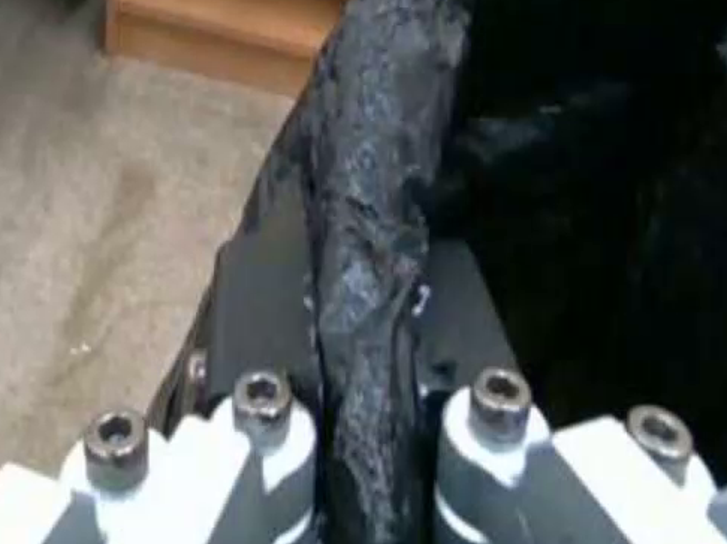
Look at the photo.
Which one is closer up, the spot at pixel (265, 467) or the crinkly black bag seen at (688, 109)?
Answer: spot at pixel (265, 467)
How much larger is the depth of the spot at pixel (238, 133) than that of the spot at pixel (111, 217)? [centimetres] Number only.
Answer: 16.5
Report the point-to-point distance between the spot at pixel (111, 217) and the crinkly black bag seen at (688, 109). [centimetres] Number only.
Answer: 66.5
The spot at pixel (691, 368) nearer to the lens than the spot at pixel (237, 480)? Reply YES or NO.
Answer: NO
